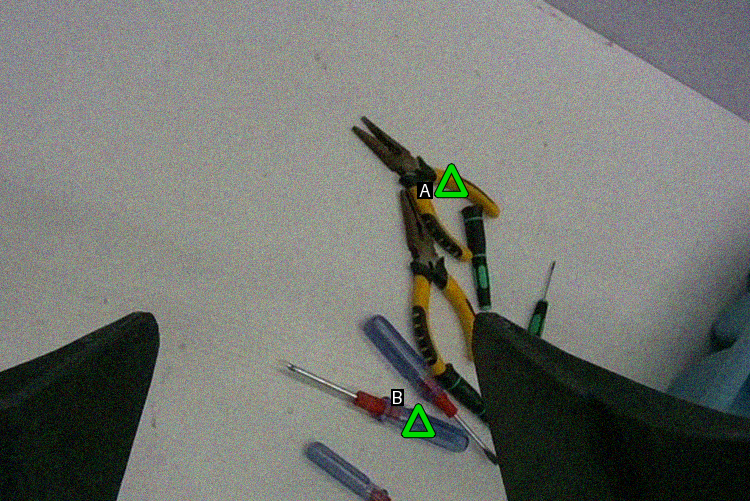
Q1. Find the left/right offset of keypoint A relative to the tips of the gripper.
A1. 115 mm right

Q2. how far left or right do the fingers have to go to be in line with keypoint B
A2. 72 mm right

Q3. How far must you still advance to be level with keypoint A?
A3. approximately 290 mm

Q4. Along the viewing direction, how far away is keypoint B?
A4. approximately 410 mm

